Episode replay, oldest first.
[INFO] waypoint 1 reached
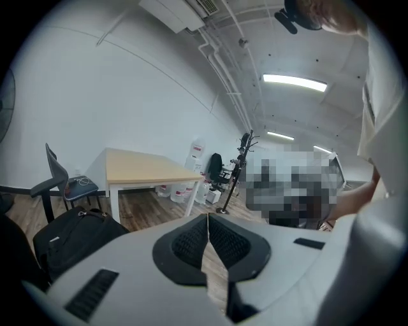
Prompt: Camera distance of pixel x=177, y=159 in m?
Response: approx. 2.06 metres

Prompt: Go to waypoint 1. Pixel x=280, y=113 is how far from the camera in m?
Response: approx. 3.16 metres

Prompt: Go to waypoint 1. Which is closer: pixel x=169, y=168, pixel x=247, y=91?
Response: pixel x=169, y=168

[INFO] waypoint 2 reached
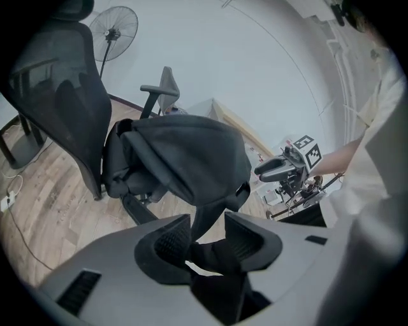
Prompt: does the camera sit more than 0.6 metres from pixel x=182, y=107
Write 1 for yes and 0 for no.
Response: 1

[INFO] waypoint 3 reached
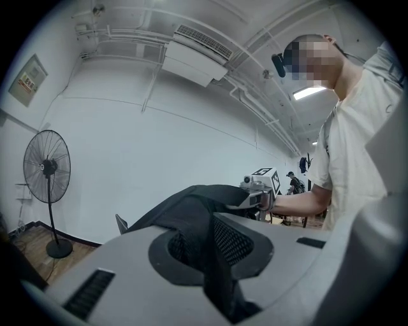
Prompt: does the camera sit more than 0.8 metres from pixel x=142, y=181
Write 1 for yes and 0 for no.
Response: 1

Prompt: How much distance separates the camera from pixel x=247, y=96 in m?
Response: approx. 1.54 metres

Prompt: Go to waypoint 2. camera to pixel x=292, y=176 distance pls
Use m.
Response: approx. 0.22 metres

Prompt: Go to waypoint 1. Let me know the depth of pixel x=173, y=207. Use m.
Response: approx. 1.56 metres

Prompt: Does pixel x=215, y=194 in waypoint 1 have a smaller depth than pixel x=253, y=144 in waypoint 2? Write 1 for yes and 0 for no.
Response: 0

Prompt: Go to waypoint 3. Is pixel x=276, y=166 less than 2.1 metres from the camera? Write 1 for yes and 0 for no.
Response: 0

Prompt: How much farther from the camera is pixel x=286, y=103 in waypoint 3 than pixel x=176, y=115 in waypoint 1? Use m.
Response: 0.57 metres

